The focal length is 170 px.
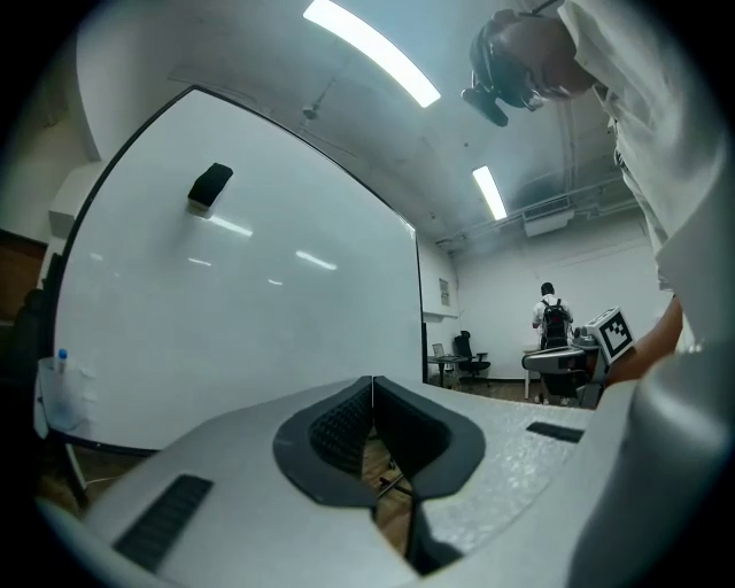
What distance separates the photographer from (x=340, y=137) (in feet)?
5.519

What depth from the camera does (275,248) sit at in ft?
1.116

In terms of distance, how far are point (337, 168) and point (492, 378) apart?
4.277 m

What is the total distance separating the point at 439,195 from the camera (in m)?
2.679

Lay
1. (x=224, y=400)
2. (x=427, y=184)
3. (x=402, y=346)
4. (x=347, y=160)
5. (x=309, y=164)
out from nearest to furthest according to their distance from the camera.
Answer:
(x=224, y=400)
(x=309, y=164)
(x=402, y=346)
(x=347, y=160)
(x=427, y=184)

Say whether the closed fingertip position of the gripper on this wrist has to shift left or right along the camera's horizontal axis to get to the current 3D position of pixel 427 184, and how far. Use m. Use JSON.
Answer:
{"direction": "right", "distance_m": 0.931}

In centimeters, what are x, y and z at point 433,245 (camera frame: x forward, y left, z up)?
(354.7, -137.8, 101.5)

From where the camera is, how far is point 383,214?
25.43 inches

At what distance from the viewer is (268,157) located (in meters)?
0.346

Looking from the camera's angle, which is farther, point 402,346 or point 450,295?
point 450,295

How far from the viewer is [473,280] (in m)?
3.688

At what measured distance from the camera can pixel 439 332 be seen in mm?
3074

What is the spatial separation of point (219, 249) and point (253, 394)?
0.912ft

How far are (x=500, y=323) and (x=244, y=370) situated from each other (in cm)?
413.9

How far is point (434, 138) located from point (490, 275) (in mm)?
2989

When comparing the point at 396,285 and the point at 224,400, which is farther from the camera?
the point at 396,285

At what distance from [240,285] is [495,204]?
3023 millimetres

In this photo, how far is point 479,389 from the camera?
8.676 feet

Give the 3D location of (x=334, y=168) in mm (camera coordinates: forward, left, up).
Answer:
(506, 117, 418)

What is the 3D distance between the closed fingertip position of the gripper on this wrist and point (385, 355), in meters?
0.426

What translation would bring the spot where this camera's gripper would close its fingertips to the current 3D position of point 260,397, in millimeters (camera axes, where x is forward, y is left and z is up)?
(155, 213, -146)

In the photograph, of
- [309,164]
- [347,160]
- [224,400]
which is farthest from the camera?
[347,160]

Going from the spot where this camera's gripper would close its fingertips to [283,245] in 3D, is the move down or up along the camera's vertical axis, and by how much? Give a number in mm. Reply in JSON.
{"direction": "up", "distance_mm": 157}

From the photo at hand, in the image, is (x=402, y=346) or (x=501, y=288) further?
(x=501, y=288)

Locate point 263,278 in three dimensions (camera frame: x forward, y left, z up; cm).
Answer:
(31.5, 21.1, 2.7)

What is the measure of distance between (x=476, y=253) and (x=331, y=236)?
4.293 meters

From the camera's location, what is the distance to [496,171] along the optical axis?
205.4cm
